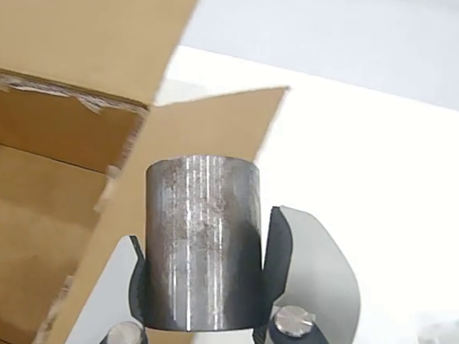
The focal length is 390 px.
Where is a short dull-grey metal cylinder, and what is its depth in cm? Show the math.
Position in the image: (204, 261)
Edge pixels: (201, 155), (207, 331)
Apparent size = sqrt((207 - 201)^2 + (331 - 155)^2) = 176 px
True size ≈ 5.0 cm
Depth = focal length * true size / apparent size = 390 * 5.0 / 176 = 11.1 cm
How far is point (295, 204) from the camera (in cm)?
42.7
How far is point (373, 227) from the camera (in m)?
0.411
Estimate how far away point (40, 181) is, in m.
0.461
